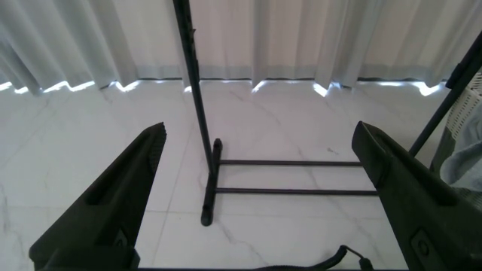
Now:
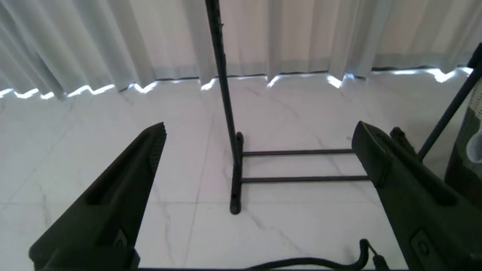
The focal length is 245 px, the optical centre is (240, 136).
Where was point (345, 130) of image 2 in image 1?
[327, 141]
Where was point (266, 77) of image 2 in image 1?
[251, 82]
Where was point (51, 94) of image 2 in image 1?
[25, 89]
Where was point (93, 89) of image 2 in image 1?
[71, 86]
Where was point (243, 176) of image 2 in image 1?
[218, 186]
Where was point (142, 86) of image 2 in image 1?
[123, 85]
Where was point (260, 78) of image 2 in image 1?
[245, 83]
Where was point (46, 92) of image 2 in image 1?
[20, 86]
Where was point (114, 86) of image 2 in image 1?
[94, 83]
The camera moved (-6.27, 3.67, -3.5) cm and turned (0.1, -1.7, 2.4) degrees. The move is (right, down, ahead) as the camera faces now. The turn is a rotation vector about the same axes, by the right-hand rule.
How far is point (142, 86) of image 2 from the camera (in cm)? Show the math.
In image 1: (123, 85)
Lens distortion: small
With the camera's turn undone = (123, 85) rotated by (-0.1, 1.7, -2.4) degrees = (130, 91)
Shift in x = 130 - 142 = -12 px
Pixels from centre = 130 - 240 = -110 px
Depth = (focal length × move right - pixels from centre × move ahead) / shift = (245 × (-6.27) - (-110) × (-3.5)) / (-12) = (-1536.15 - 385) / (-12) = -1921.15 / (-12) = 160.1 cm
